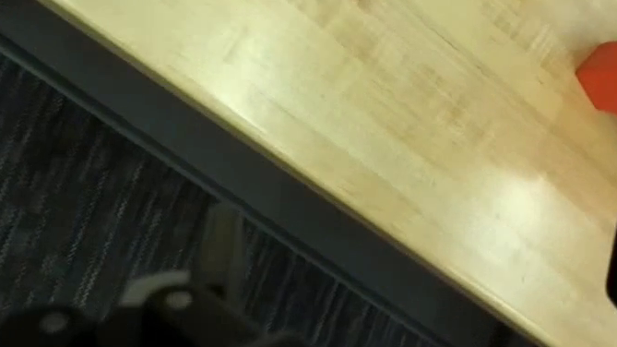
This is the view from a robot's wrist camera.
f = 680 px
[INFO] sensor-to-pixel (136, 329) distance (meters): 0.11
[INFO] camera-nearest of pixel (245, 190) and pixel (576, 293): pixel (576, 293)
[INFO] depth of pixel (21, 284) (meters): 1.39
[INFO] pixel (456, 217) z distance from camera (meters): 0.47
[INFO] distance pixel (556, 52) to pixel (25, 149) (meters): 1.17
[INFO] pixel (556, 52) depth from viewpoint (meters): 0.49
